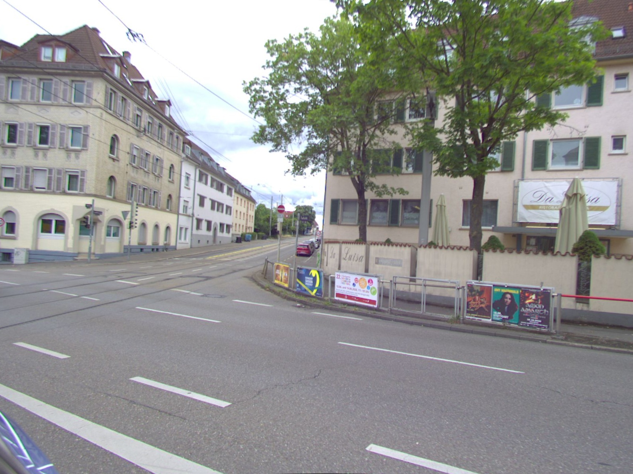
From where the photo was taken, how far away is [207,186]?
5157 centimetres

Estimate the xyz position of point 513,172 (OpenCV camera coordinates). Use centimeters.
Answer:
(997, -317, 1969)

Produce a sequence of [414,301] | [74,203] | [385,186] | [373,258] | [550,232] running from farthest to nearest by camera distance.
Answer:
[74,203] → [385,186] → [550,232] → [373,258] → [414,301]

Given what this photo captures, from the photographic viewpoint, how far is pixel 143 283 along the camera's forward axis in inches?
624

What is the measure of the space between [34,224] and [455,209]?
93.1 ft

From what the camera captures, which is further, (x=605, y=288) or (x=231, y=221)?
(x=231, y=221)

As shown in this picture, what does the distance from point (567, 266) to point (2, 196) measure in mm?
34411

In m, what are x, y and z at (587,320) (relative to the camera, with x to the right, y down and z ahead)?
(6.75, 2.02, 9.67)

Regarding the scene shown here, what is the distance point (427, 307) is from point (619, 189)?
40.1 feet

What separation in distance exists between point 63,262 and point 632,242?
1300 inches

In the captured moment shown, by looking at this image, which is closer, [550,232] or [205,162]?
[550,232]

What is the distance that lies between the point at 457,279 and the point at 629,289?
412 cm

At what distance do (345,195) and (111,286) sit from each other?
1386cm

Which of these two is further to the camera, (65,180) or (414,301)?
(65,180)

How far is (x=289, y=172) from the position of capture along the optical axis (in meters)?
20.6

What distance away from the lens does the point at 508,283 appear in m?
10.9

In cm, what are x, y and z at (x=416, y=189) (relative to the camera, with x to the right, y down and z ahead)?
(561, -260, 2190)

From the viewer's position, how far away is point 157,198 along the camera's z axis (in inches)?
1509

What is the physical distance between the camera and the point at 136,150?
3394 cm

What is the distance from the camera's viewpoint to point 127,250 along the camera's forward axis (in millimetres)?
33018

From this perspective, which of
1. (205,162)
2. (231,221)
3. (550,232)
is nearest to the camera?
(550,232)

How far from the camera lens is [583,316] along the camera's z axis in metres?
9.72

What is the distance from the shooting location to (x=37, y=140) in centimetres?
2869
